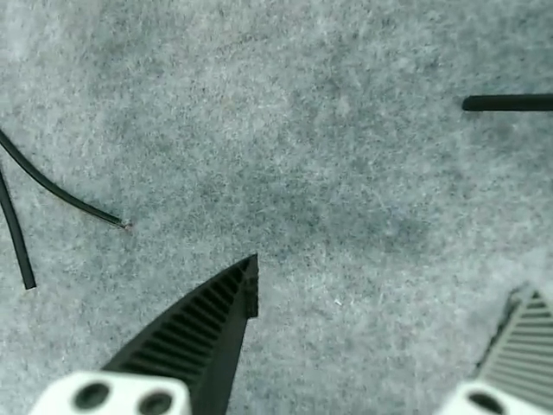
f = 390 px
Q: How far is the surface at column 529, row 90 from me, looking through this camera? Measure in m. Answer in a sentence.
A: From the viewpoint of this photo, the surface at column 529, row 90 is 0.131 m away.
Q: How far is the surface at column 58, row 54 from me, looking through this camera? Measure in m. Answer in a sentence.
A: From the viewpoint of this photo, the surface at column 58, row 54 is 0.199 m away.
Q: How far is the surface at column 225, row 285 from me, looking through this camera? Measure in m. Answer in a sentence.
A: From the viewpoint of this photo, the surface at column 225, row 285 is 0.111 m away.
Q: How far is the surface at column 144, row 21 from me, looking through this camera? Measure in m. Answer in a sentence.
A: From the viewpoint of this photo, the surface at column 144, row 21 is 0.181 m away.
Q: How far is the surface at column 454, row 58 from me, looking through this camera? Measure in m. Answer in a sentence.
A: From the viewpoint of this photo, the surface at column 454, row 58 is 0.139 m away.
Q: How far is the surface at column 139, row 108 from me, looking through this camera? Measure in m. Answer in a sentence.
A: From the viewpoint of this photo, the surface at column 139, row 108 is 0.186 m away.
